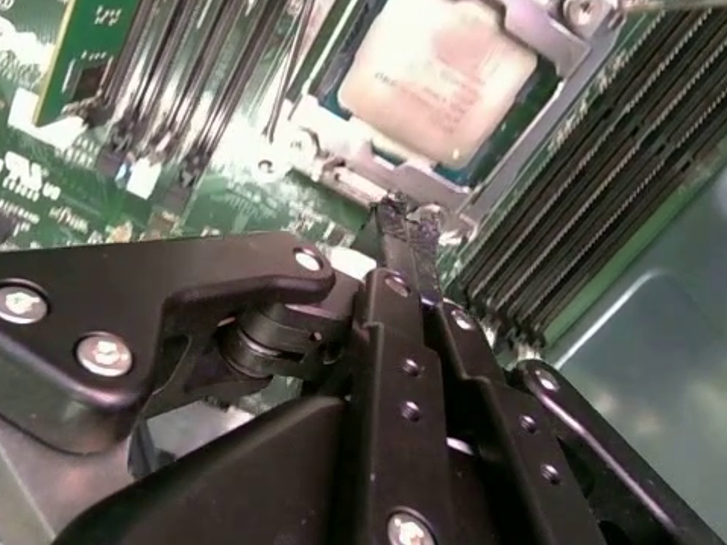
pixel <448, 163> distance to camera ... 18 cm
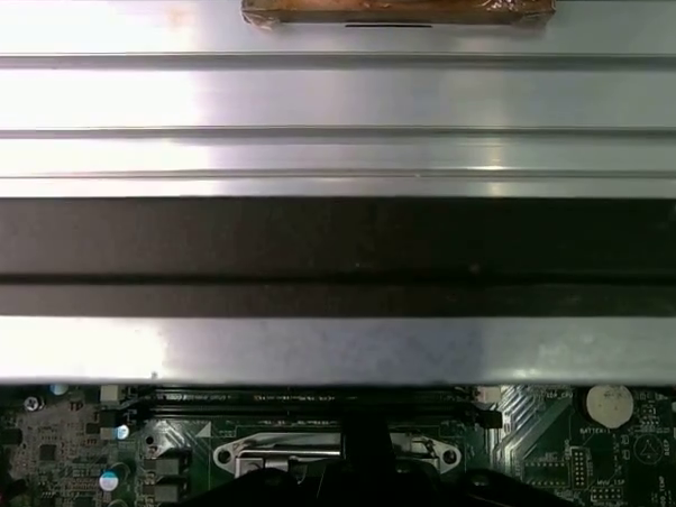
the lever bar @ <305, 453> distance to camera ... 18 cm
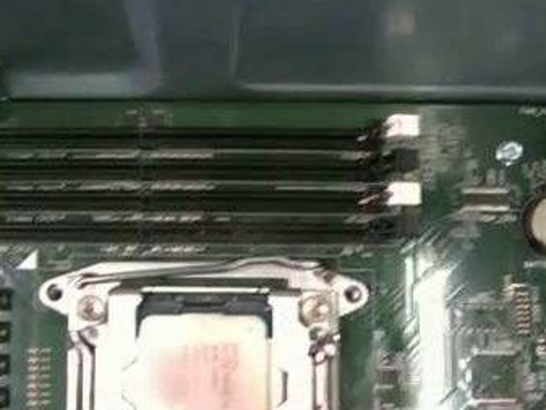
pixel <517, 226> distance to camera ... 22 cm
